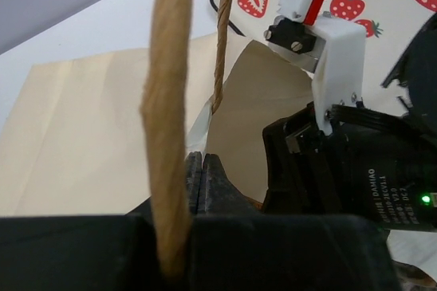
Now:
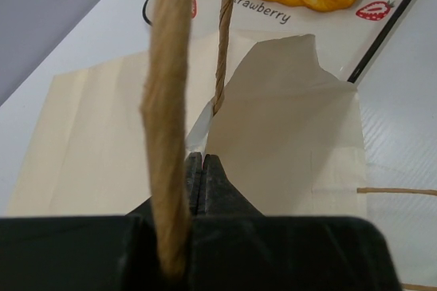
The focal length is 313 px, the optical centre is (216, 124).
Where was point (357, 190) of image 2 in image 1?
hidden
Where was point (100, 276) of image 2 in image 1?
on the gripper
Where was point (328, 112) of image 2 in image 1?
hidden
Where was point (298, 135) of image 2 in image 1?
hidden
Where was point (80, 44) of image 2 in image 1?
[135, 1]
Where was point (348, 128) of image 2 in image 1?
hidden
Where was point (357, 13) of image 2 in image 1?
hidden
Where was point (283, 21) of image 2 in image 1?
hidden
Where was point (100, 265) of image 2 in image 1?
on the gripper
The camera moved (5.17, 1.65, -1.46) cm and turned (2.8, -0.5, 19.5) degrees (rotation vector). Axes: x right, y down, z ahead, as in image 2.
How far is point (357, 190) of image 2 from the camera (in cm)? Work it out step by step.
Same point in image 1: hidden, so can't triangulate
Depth ≈ 31.4 cm
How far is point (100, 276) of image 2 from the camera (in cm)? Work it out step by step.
Same point in image 1: it moves with the camera, so can't triangulate
Depth ≈ 3.1 cm
